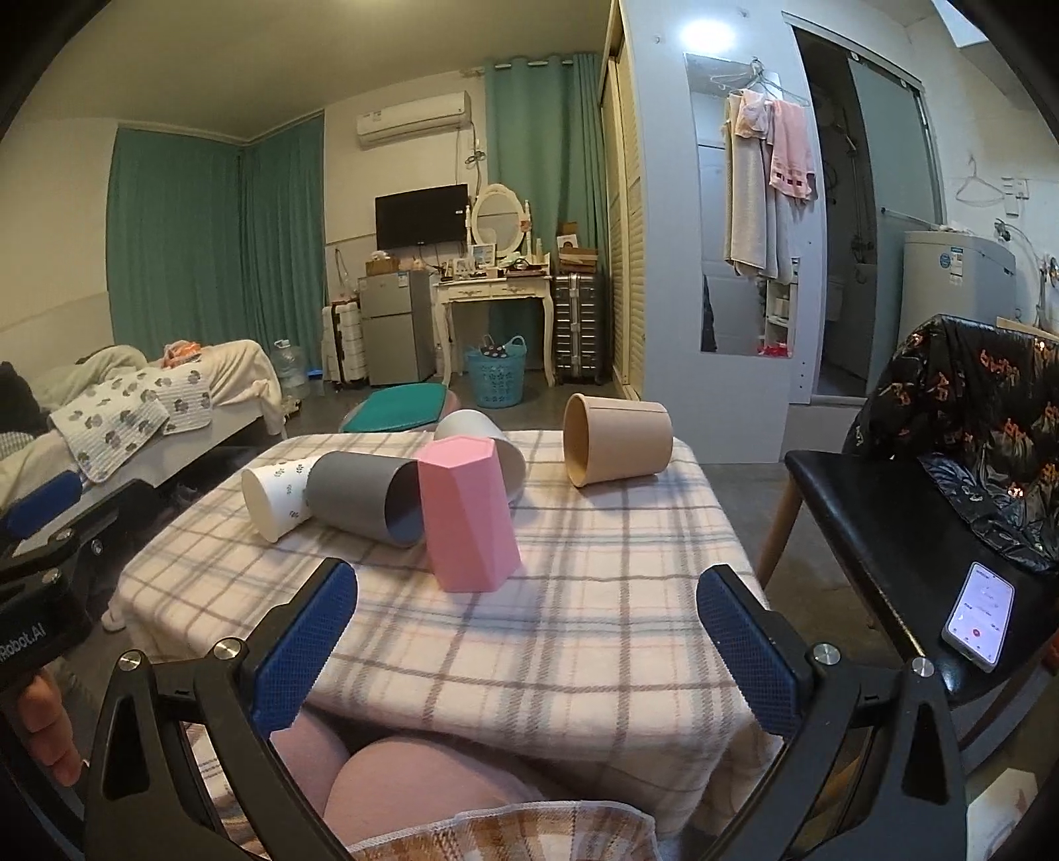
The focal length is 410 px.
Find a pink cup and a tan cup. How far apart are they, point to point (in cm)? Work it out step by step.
Pink cup: at (472, 545), depth ≈ 25.1 cm
Tan cup: at (612, 438), depth ≈ 35.0 cm
Gap in the image plane ≈ 12.9 cm
Depth gap = 35.0 - 25.1 = 9.9 cm
Straight-line distance = √(gap in the image plane² + depth gap²) = √(12.9² + 9.9²) = 16.3 cm
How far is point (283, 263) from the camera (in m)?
2.869
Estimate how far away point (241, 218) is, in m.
2.640
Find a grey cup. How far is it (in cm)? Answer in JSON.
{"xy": [362, 495], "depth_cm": 28.8}
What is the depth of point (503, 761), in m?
0.172
